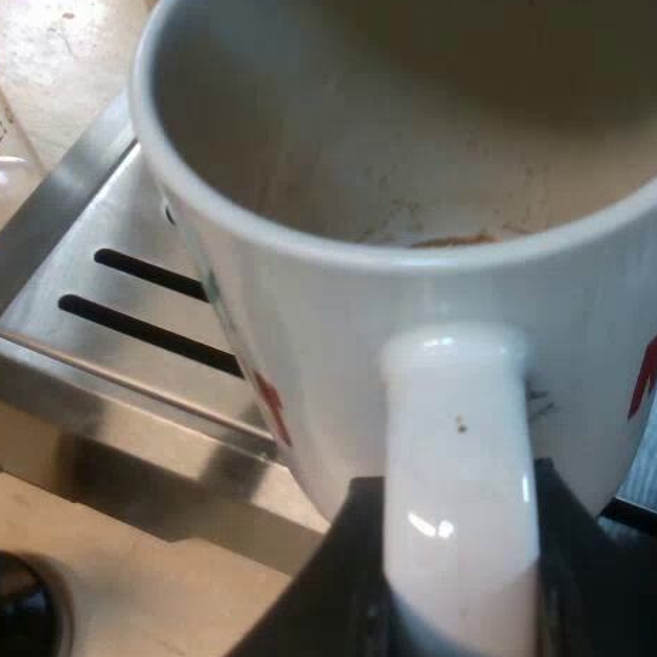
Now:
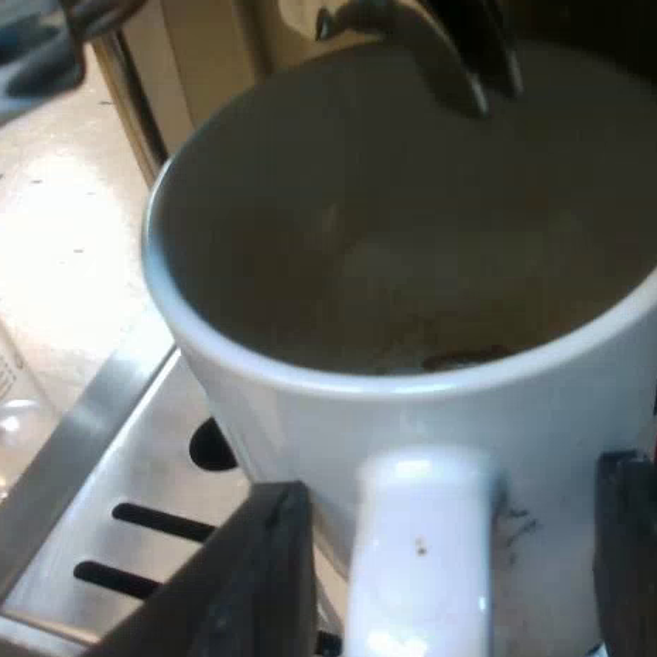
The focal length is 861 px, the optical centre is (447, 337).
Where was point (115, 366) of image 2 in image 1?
[97, 131]
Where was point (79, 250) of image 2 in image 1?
[67, 17]
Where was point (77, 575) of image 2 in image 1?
[61, 306]
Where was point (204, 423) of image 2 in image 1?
hidden
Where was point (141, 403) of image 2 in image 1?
[122, 163]
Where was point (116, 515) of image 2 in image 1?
[97, 258]
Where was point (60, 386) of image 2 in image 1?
[47, 146]
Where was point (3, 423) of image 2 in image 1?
out of view
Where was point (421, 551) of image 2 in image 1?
moved
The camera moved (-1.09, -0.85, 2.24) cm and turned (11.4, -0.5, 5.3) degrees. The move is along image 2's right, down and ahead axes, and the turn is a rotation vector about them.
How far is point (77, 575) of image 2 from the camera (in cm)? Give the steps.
Same point in image 1: (61, 306)
Lens distortion: small
Without the rotation = (61, 306) rotated by (-11.4, 0.5, -5.3) degrees = (70, 514)
Shift in y = 514 - 575 = -61 px
Pixels from centre = 514 - 337 = 177 px
Depth = (focal length * move down - pixels from centre * move ahead) / shift = (861 * (-0.85) - 177 * 2.24) / (-61) = (-731.85 - 396.48) / (-61) = -1128.33 / (-61) = 18.5 cm
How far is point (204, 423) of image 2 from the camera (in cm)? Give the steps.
Same point in image 1: hidden, so can't triangulate
Depth by eye: about 22.2 cm
